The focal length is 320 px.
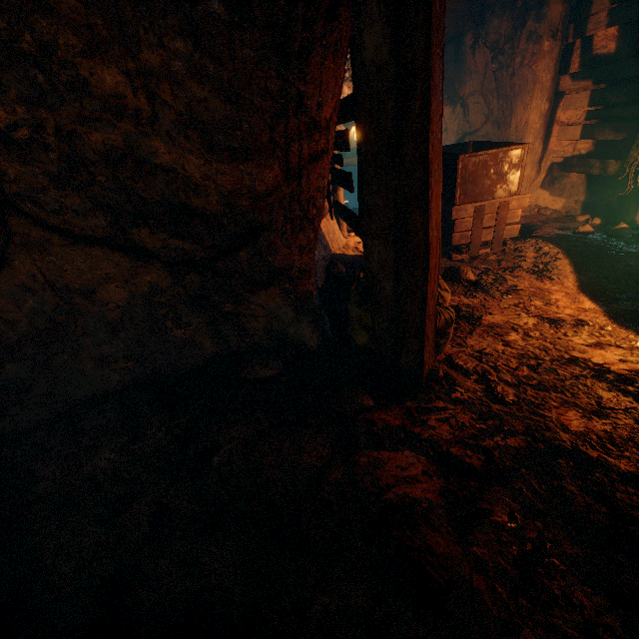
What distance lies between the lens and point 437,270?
236cm

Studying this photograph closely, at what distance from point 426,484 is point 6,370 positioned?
3.48 metres

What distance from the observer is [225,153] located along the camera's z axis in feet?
7.57

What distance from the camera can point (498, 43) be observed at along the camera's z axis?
7.29 m

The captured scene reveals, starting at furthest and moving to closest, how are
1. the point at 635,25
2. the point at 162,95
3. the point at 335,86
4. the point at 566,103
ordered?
the point at 566,103, the point at 635,25, the point at 335,86, the point at 162,95

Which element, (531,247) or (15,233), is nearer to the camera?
(15,233)

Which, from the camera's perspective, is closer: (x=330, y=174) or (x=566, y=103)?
(x=330, y=174)

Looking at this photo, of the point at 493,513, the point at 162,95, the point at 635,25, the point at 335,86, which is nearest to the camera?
the point at 493,513

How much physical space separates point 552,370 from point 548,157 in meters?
5.78

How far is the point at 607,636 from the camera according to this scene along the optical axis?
4.69 feet

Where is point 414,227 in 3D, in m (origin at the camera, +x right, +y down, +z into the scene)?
(0.64, -0.62, 2.14)

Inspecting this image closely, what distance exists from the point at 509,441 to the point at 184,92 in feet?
10.7

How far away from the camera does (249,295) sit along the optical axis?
3.31 metres

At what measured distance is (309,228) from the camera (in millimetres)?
2949

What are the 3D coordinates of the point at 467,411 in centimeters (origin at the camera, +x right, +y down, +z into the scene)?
(118, 73, 253)

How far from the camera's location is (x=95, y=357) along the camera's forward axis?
3.06 metres

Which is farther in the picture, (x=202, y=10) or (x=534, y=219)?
(x=534, y=219)

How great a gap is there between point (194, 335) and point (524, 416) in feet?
10.1

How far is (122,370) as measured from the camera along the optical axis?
319cm

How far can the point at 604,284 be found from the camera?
3949 millimetres

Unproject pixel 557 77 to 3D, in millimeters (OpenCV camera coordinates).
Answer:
(4373, -4446, 5867)

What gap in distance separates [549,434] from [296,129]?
2.89 metres

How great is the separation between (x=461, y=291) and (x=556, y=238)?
7.79 feet
